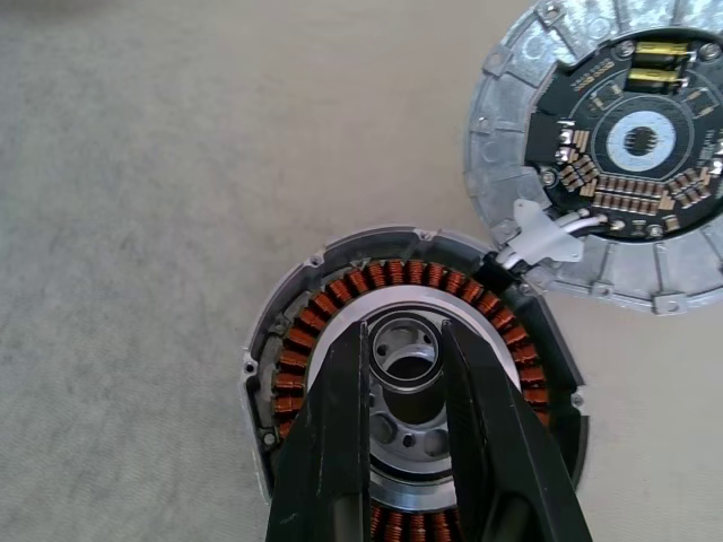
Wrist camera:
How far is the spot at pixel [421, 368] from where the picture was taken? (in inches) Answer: 4.1 in
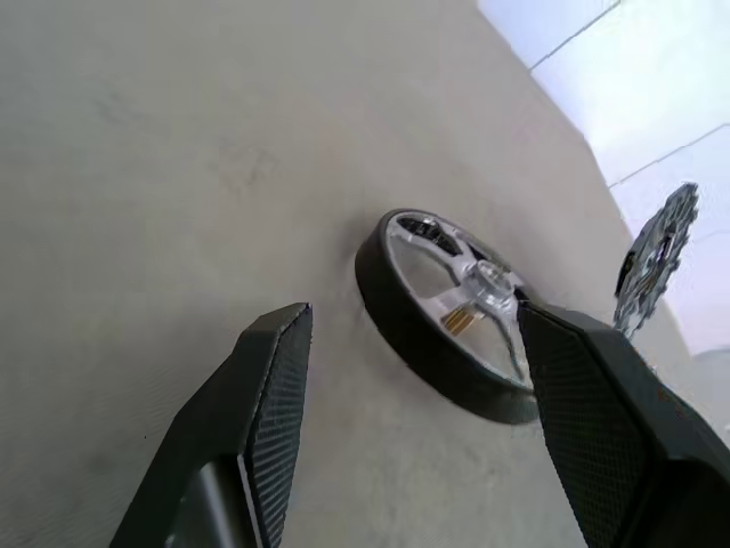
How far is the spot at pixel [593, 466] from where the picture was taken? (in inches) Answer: 2.7 in
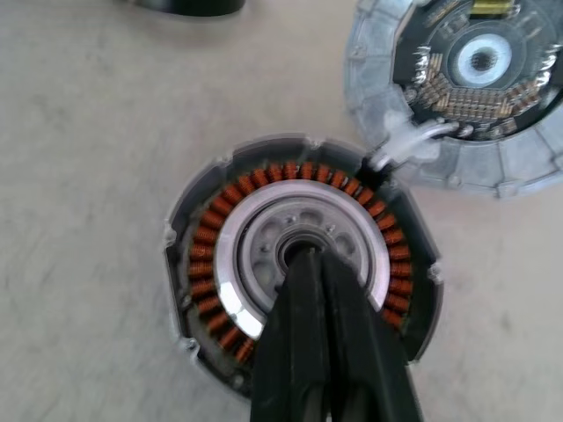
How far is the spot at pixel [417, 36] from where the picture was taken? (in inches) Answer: 4.8 in
